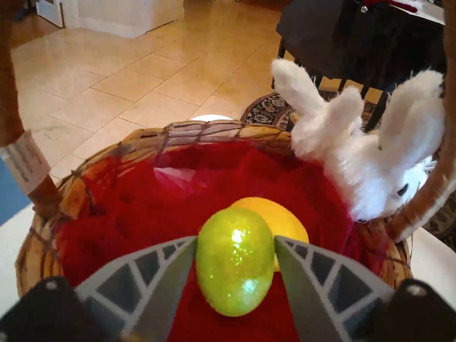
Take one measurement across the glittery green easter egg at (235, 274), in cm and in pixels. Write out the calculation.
True span ≈ 4.8 cm
Edges: (235, 205), (235, 317)
Span in pixels = 317 − 205 = 112 px
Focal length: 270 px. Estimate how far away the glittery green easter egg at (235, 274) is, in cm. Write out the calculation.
Distance = focal length × true span ÷ span in pixels = 270 × 4.8 ÷ 112 = 11.6 cm
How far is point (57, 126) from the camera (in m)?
1.542
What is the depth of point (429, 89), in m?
0.106
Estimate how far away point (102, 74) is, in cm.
206.7
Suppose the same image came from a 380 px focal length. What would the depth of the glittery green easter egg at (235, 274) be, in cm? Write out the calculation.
Distance = focal length × true span ÷ span in pixels = 380 × 4.8 ÷ 112 = 16.3 cm
